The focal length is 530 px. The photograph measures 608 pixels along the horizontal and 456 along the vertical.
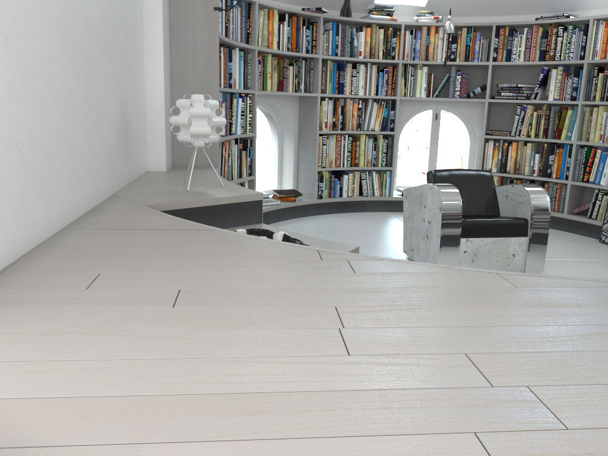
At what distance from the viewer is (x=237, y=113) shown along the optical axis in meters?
4.48

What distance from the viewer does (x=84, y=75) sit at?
2256mm

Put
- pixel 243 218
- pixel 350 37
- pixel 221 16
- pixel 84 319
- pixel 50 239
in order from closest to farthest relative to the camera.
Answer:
1. pixel 84 319
2. pixel 50 239
3. pixel 243 218
4. pixel 221 16
5. pixel 350 37

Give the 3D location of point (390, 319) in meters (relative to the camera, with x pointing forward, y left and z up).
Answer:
(1.25, -0.21, -0.26)

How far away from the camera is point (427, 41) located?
5.64 m

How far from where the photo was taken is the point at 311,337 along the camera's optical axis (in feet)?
3.76

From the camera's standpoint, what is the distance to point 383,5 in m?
5.51

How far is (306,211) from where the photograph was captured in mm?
5574

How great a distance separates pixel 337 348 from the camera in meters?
1.10

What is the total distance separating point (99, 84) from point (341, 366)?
1997 mm

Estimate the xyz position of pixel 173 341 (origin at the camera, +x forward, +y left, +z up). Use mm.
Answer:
(1106, 274, -272)

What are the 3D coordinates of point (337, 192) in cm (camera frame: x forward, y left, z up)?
(575, -37, 22)

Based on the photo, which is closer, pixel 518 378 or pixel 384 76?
pixel 518 378

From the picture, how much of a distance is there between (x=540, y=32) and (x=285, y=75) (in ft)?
8.48

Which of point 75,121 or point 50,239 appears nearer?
point 50,239

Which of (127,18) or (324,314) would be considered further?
(127,18)

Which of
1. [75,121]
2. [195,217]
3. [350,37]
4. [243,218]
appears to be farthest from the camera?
[350,37]

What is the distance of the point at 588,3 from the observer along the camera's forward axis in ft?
16.8

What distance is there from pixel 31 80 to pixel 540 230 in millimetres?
3267

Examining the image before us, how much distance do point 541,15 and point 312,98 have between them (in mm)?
2553

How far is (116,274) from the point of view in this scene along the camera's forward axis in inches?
59.6

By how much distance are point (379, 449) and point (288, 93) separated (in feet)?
15.1

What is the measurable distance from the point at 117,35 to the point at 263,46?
86.6 inches
